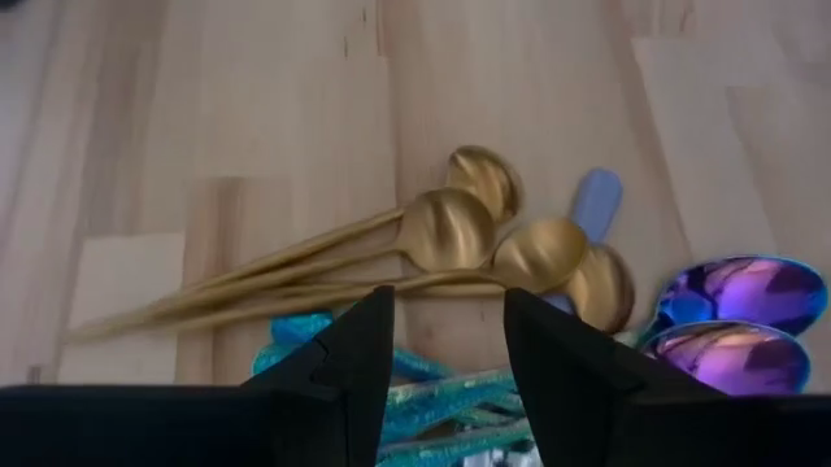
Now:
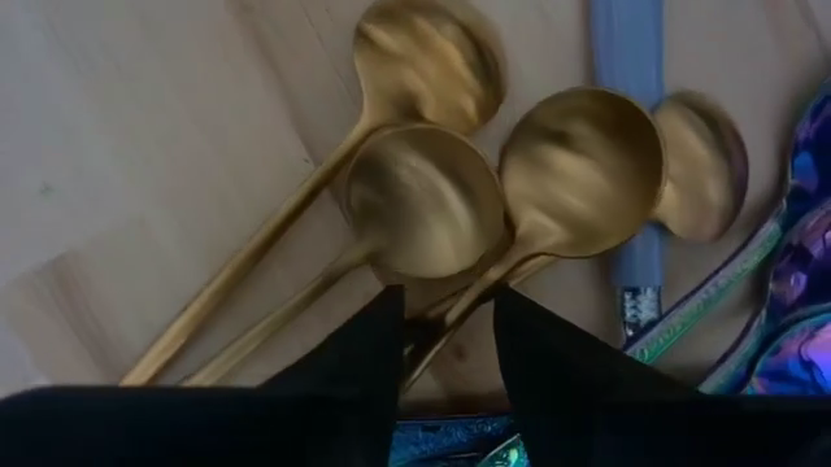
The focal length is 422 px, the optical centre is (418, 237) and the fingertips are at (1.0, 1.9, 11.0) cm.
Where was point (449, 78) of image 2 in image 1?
[490, 191]
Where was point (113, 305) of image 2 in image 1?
[249, 225]
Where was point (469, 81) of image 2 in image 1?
[500, 196]
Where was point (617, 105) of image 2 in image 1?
[570, 227]
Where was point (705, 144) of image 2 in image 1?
[612, 276]
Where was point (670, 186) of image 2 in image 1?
[584, 280]
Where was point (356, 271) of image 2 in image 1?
[390, 257]
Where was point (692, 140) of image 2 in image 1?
[604, 267]
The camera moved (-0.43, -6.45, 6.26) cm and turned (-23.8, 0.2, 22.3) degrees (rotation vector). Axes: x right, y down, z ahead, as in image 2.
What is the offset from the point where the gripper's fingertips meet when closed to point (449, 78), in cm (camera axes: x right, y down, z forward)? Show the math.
In image 1: (490, 191)
Lens distortion: small
With the camera's turn undone = (490, 191) rotated by (23.8, -0.2, -22.3) degrees = (436, -32)
Parallax in y = -32 - 78 = -110 px
Pixels from centre = -32 - 237 = -269 px
Depth = (focal length * move down - pixels from centre * move ahead) / parallax = (422 * (-6.45) - (-269) * 6.26) / (-110) = (-2721.9 - (-1683.94)) / (-110) = -1037.96 / (-110) = 9.4 cm
Right of the camera = (x - centre x) * depth / focal length = (449 - 418) * 9.4 / 422 = 0.7 cm
Down from the camera = (y - centre y) * depth / focal length = (78 - 237) * 9.4 / 422 = -3.5 cm
From the fingertips = (right, down, depth) - fingertips = (0.7, -3.5, 9.4) - (1.0, 1.9, 11.0) = (-0.3, -5.4, -1.6) cm
Between the fingers? no
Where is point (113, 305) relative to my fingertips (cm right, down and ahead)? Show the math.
In image 1: (249, 225)
Lens distortion: small
With the camera's turn undone = (249, 225) rotated by (23.8, -0.2, -22.3) degrees = (209, 116)
Parallax in y = 116 - 305 = -189 px
Pixels from centre = 116 - 237 = -121 px
Depth = (focal length * move down - pixels from centre * move ahead) / parallax = (422 * (-6.45) - (-121) * 6.26) / (-189) = (-2721.9 - (-757.46)) / (-189) = -1964.44 / (-189) = 10.4 cm
Right of the camera = (x - centre x) * depth / focal length = (113 - 418) * 10.4 / 422 = -7.5 cm
Down from the camera = (y - centre y) * depth / focal length = (305 - 237) * 10.4 / 422 = 1.7 cm
From the fingertips = (right, down, depth) - fingertips = (-7.5, 1.7, 10.4) - (1.0, 1.9, 11.0) = (-8.5, -0.2, -0.6) cm
Between the fingers? no
